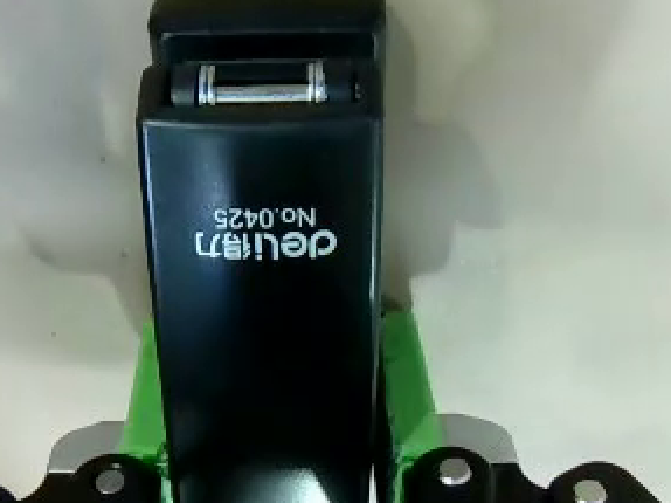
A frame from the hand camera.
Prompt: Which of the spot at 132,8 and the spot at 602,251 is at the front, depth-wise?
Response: the spot at 132,8

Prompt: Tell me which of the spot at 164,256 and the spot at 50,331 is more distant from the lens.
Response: the spot at 50,331

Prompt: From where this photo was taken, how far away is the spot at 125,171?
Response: 13.3 centimetres

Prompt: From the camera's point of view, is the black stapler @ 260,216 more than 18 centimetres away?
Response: no

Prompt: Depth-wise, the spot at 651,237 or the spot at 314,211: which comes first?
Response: the spot at 314,211

